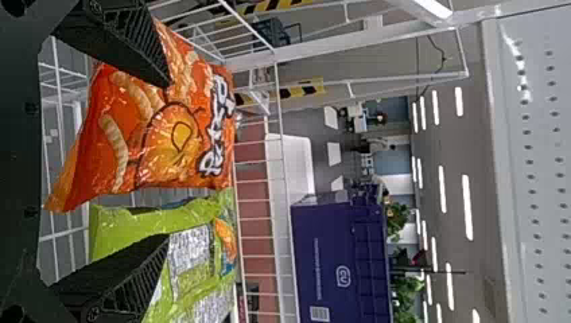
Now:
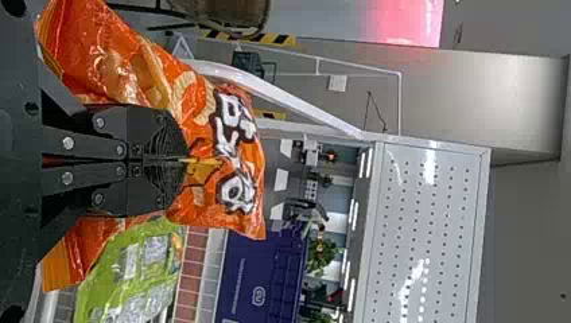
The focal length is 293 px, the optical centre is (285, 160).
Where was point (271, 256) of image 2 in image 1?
[347, 229]
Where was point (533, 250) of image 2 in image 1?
out of view
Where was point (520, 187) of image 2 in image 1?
out of view
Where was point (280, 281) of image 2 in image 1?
[364, 256]
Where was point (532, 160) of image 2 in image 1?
out of view
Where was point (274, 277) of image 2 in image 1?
[355, 253]
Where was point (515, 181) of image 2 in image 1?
out of view
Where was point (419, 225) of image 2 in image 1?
out of view
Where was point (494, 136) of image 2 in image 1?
out of view
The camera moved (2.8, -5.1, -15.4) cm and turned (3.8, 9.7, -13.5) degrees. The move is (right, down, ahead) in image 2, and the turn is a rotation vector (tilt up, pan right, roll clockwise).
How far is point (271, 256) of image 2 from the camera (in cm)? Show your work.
Match in image 1: (347, 229)
Lens distortion: small
With the camera's turn undone = (347, 229) rotated by (-3.8, -9.7, 13.5) degrees = (278, 255)
Parallax in x = 278 - 271 = 7 px, too small to triangulate
Depth ≈ 113.5 cm
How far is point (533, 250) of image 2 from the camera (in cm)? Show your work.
Match in image 1: out of view, so can't triangulate
Depth ≈ 207.4 cm
